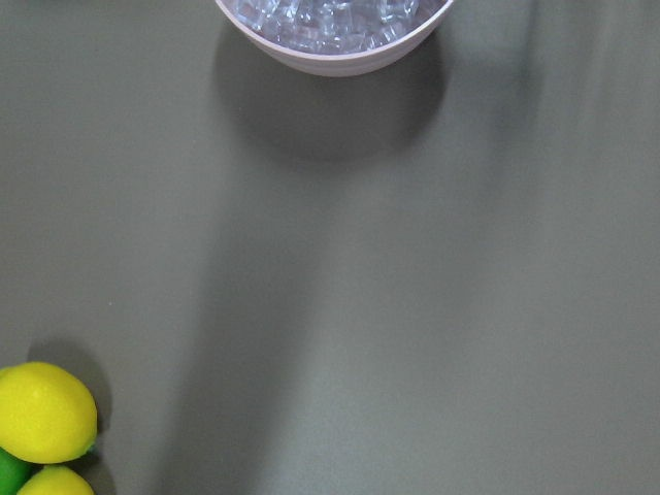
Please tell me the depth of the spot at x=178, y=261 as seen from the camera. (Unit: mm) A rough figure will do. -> Looks like 413mm.
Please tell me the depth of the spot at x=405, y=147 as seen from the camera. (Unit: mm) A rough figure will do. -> Looks like 407mm.
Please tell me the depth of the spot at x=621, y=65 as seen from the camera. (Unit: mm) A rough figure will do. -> Looks like 399mm.
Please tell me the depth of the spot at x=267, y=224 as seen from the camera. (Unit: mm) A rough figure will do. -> Looks like 410mm.
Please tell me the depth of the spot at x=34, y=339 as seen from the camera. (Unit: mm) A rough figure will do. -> Looks like 416mm.
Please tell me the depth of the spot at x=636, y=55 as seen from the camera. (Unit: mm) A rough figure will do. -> Looks like 399mm.
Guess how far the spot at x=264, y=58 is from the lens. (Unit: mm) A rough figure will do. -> I'd say 424mm.
